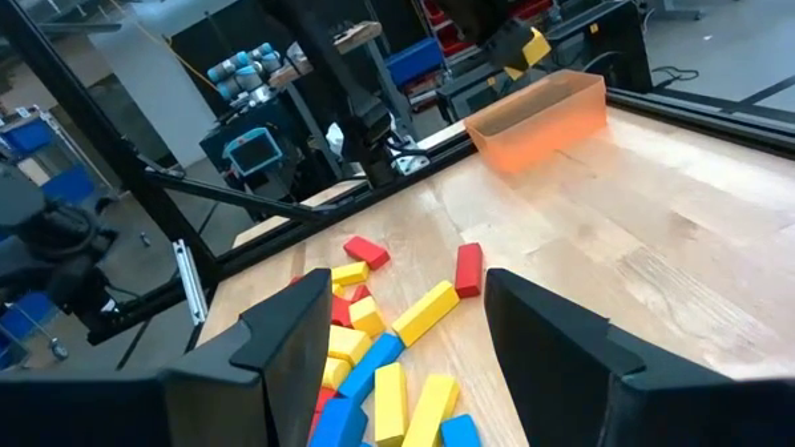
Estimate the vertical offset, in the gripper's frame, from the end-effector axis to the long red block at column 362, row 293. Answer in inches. 8.8 in down
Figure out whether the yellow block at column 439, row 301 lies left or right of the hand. right
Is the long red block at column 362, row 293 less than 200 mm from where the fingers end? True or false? false
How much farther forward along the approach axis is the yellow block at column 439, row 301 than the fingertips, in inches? 11.3 in
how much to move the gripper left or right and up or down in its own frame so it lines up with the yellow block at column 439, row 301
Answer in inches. 2.3 in right / 7.5 in down
